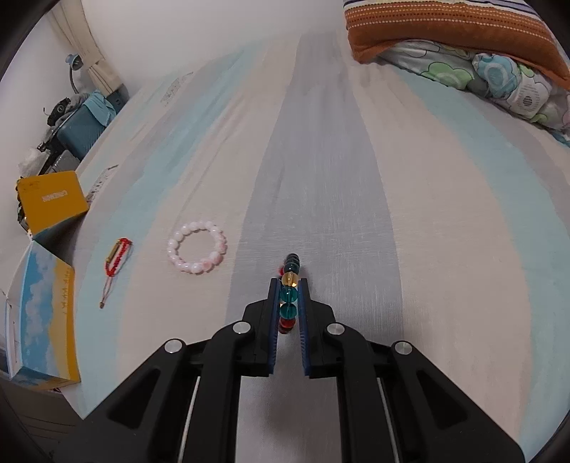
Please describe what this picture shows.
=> A black gripper is positioned over a beaded item on a striped bed, with a pale beaded bracelet, a red and yellow string-like item, an open box and folded bedding also in view.
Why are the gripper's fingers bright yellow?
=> They are black, not yellow.
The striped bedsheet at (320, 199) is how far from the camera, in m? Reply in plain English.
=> The depth of the striped bedsheet at (320, 199) is 0.228 m.
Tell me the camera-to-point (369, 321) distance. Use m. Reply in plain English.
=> The distance between the lens and point (369, 321) is 0.155 m.
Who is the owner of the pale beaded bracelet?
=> The photo cannot show who owns the bracelet.
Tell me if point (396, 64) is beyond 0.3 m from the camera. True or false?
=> true
